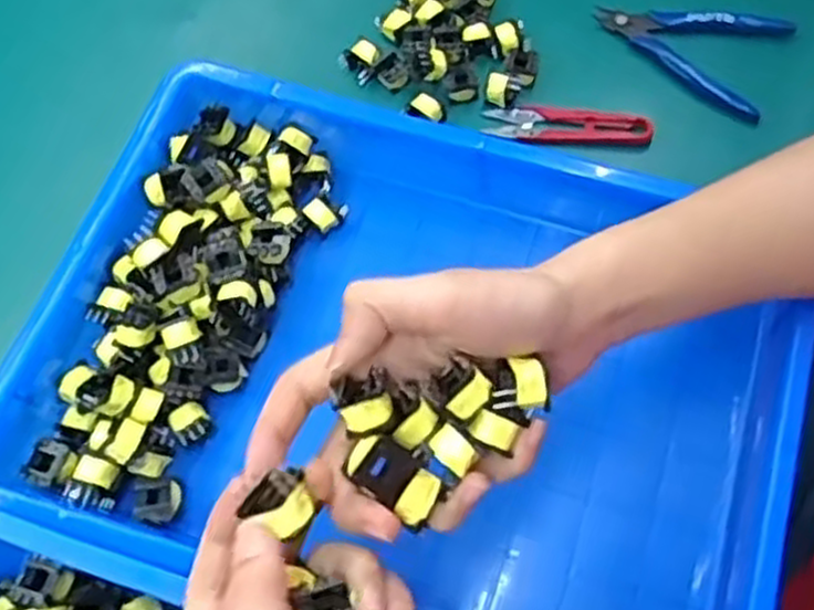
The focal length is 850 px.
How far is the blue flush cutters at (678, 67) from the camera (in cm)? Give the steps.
Edge pixels: (594, 14), (795, 31)
Physical span parallel to the image plane ~ 13.4 cm
Apparent span = sqrt((795 - 594)**2 + (31 - 14)**2) = 202 px
Depth = focal length * physical span / apparent span = 850 * 13.4 / 202 = 56.4 cm
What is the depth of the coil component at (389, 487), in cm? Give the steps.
Edge pixels: (352, 446), (434, 510)
Physical span parallel to the image plane ~ 3.7 cm
Apparent span = sqrt((434 - 352)**2 + (510 - 446)**2) = 104 px
Depth = focal length * physical span / apparent span = 850 * 3.7 / 104 = 30.2 cm
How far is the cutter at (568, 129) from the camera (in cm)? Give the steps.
Edge pixels: (485, 118), (654, 130)
Physical span parallel to the image plane ~ 10.6 cm
Apparent span = sqrt((654 - 485)**2 + (130 - 118)**2) = 169 px
Depth = focal length * physical span / apparent span = 850 * 10.6 / 169 = 53.3 cm
